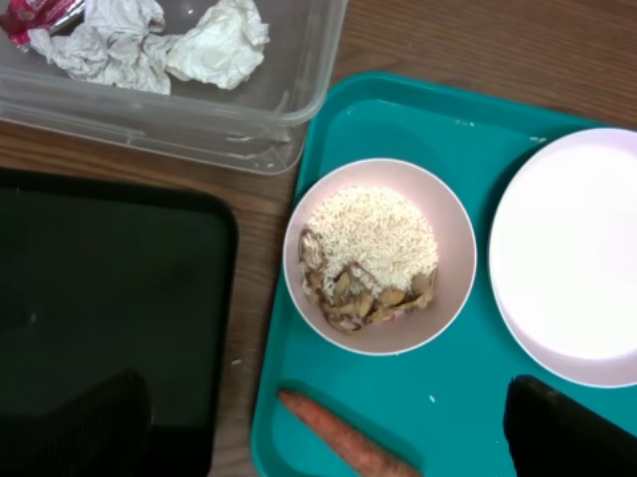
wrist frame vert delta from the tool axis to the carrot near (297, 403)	156 millimeters down
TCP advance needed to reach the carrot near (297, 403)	143 millimeters
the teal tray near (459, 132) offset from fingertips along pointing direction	251 millimeters
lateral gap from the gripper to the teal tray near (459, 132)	96 millimeters right
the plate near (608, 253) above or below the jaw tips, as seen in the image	above
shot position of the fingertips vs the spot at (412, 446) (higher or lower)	higher
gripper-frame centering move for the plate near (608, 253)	214 millimeters right, 82 millimeters down
